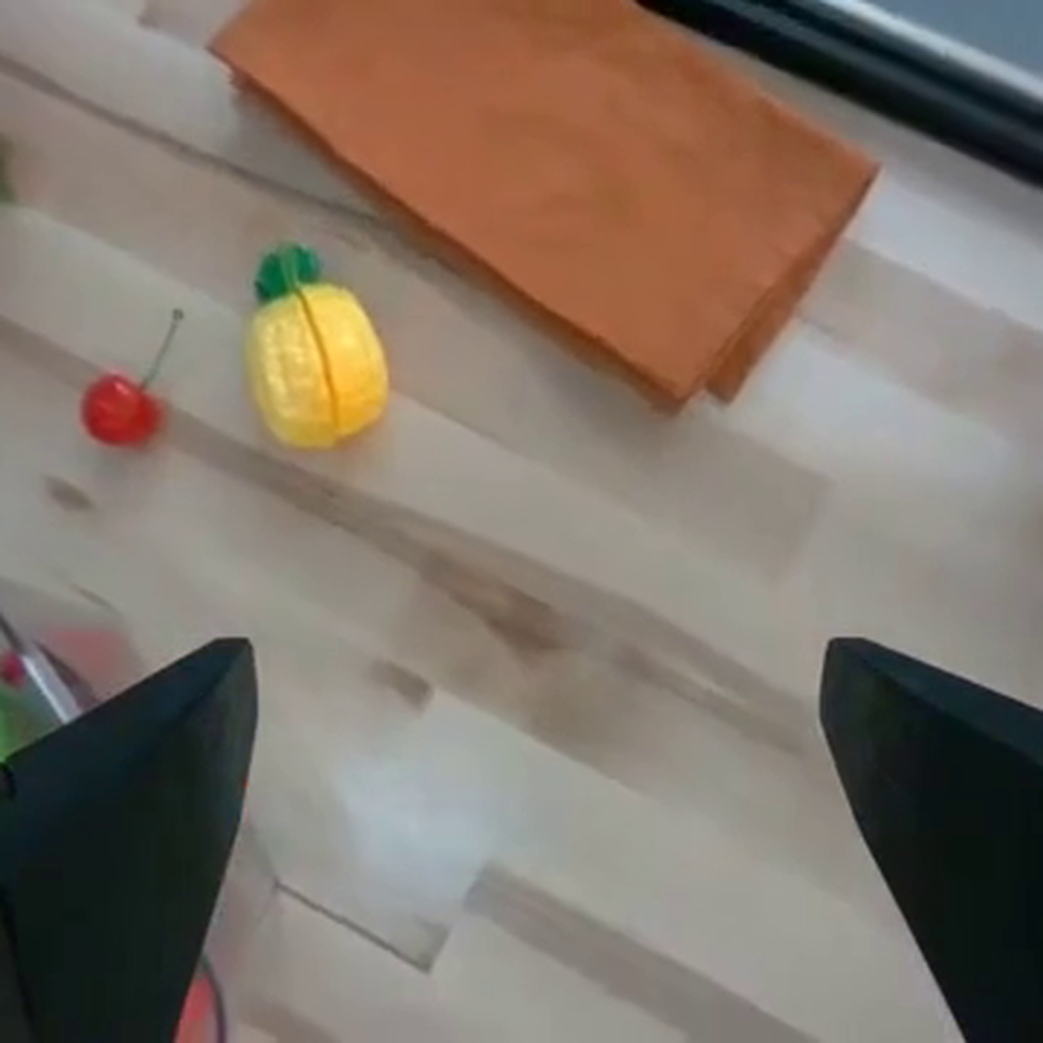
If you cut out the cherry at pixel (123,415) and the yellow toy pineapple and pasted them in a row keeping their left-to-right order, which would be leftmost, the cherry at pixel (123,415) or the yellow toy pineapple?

the cherry

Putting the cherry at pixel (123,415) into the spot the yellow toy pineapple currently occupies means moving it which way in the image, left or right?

right

